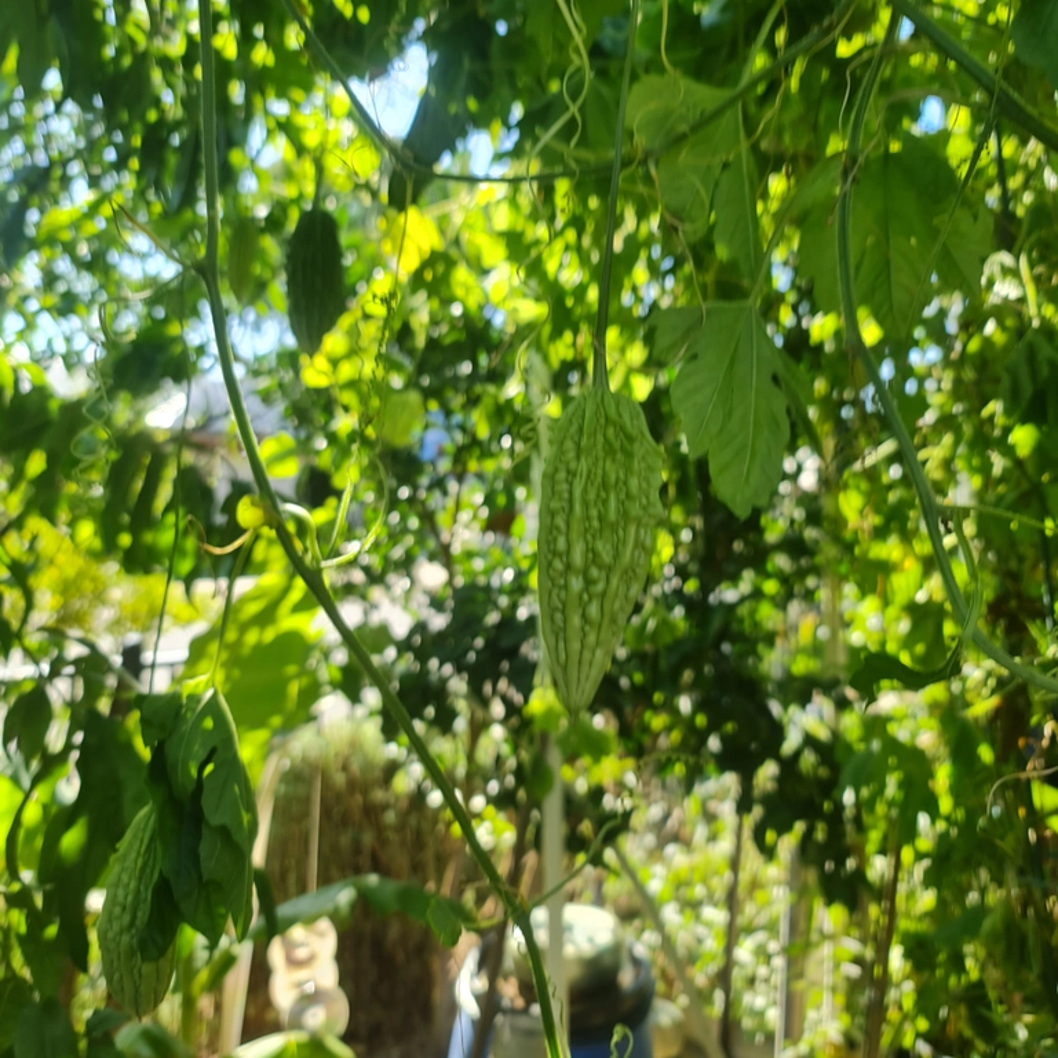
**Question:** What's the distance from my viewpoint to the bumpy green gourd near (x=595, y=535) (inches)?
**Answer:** 26.6 inches or so.

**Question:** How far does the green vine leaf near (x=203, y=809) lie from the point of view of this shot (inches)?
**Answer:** That's 29.0 inches.

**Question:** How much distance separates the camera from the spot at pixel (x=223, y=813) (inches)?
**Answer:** It's about 28.7 inches away.

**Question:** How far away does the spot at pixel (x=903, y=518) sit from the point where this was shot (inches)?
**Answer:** It's roughly 43.0 inches from the lens.

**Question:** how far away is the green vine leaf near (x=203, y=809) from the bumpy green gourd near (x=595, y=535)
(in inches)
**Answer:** roughly 10.8 inches

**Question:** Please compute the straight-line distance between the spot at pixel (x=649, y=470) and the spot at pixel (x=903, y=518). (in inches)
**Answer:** I'd say 18.7 inches.

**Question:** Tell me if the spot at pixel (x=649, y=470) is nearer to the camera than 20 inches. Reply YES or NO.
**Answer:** NO.

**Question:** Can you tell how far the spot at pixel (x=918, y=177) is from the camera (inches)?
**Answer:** It's 31.1 inches away.

